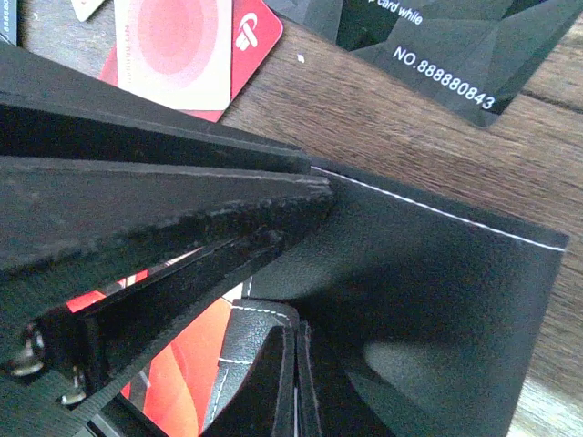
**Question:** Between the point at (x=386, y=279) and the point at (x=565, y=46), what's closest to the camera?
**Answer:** The point at (x=565, y=46).

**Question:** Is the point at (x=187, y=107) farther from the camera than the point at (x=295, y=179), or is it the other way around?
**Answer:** The point at (x=187, y=107).

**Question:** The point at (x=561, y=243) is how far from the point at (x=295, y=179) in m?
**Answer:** 0.056 m.

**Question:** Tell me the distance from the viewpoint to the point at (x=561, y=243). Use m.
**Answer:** 0.072 m.

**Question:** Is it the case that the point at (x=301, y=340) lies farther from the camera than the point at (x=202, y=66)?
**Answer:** No.

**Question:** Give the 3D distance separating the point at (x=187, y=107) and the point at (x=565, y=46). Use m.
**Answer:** 0.097 m.

